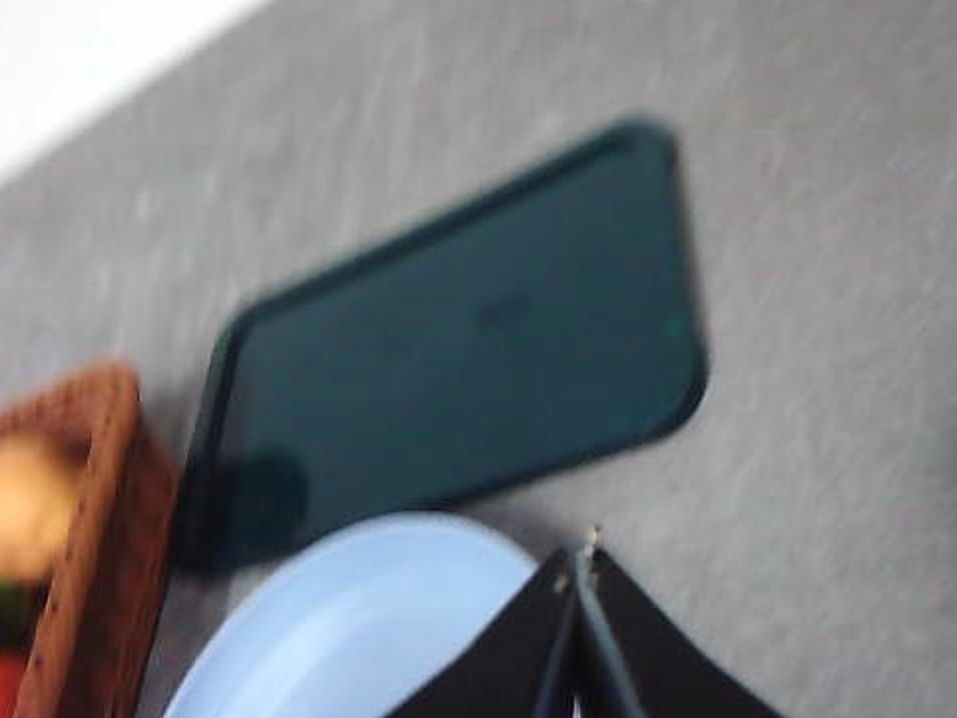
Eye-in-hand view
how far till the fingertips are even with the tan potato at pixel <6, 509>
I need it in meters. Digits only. 0.243
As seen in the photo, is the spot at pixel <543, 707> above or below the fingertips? below
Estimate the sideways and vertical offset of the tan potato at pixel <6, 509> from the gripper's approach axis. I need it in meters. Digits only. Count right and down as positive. (-0.247, 0.114)
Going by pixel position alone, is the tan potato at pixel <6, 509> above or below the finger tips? above
